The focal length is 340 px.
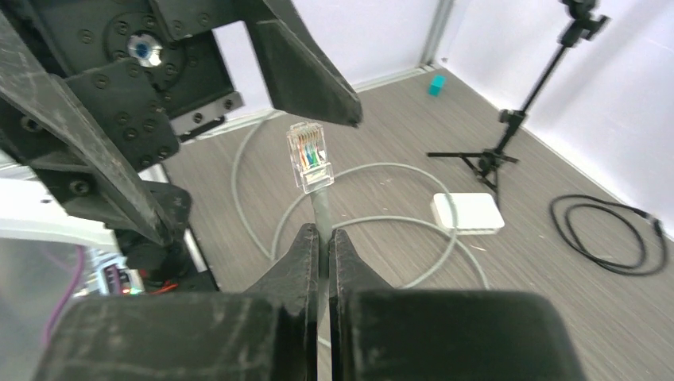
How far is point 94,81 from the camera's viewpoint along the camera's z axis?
0.147m

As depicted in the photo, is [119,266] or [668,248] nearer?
[119,266]

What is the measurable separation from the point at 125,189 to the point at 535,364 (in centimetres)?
11.6

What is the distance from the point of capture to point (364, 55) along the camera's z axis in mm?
820

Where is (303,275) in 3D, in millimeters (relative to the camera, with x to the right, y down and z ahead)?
(-8, 21, 91)

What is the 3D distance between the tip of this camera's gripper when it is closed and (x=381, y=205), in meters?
0.440

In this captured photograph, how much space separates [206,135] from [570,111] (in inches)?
28.43

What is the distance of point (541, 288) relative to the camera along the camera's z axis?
0.511 m

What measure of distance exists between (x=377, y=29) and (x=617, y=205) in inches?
23.84

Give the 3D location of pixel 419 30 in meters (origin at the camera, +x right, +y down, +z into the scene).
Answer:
(0.217, -0.414, 0.860)

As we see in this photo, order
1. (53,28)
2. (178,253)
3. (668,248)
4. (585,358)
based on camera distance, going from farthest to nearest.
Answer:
(668,248) → (585,358) → (178,253) → (53,28)

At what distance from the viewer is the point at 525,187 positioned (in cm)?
64.2

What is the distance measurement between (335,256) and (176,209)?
0.325 meters

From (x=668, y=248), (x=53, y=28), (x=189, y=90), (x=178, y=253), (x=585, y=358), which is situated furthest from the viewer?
(x=668, y=248)

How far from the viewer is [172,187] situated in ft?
1.284

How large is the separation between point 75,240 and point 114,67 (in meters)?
0.289

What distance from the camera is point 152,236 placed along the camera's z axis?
0.113 m

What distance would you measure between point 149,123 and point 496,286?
19.94 inches

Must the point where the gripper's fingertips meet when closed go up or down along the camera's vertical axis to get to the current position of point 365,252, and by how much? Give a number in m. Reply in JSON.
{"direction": "down", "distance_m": 0.069}

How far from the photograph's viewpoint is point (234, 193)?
1.837ft

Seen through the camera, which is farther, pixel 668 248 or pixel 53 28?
pixel 668 248

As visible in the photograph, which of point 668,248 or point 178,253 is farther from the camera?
point 668,248

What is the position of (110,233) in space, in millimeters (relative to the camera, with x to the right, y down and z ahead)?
(-229, 40, 351)

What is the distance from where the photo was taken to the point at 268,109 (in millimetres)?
760

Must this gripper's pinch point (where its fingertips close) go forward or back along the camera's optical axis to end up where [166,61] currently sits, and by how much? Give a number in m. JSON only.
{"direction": "forward", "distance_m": 0.026}

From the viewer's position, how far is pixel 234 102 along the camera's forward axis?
0.667 feet

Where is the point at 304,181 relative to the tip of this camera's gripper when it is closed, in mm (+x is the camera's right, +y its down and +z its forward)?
(-6, -22, -35)
